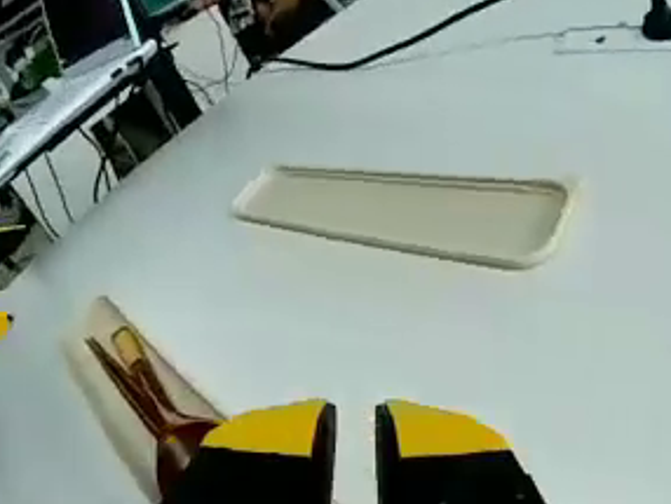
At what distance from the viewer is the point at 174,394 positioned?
0.18m

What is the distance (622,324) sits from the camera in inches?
4.82

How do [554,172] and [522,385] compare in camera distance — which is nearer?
[522,385]

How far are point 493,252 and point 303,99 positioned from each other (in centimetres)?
24.8

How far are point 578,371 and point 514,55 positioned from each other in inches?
8.73

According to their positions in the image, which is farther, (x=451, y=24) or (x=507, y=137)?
(x=451, y=24)

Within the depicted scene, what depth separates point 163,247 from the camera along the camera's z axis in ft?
0.93

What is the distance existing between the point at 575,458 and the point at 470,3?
400 mm

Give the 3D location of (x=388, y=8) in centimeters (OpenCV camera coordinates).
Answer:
(5.7, -26.6, 49.3)

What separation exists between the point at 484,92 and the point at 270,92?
226 millimetres

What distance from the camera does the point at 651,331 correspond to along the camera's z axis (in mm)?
116

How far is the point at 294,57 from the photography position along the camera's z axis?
1.591 ft

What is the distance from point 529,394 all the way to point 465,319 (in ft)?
0.12

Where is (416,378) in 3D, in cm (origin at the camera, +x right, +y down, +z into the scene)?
(2.4, 3.8, 14.4)

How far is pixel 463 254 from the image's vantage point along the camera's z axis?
17.1cm

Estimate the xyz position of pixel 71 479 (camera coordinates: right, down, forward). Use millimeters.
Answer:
(-107, 97, 166)

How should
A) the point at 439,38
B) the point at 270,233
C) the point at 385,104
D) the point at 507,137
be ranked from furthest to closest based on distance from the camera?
the point at 439,38 > the point at 385,104 > the point at 270,233 > the point at 507,137

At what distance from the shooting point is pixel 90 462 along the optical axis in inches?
6.70

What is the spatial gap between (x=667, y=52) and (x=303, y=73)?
1.013 ft

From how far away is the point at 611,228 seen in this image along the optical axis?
0.487 ft

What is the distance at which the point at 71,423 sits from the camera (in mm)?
194

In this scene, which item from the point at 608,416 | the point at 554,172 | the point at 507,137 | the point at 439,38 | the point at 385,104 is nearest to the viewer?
the point at 608,416
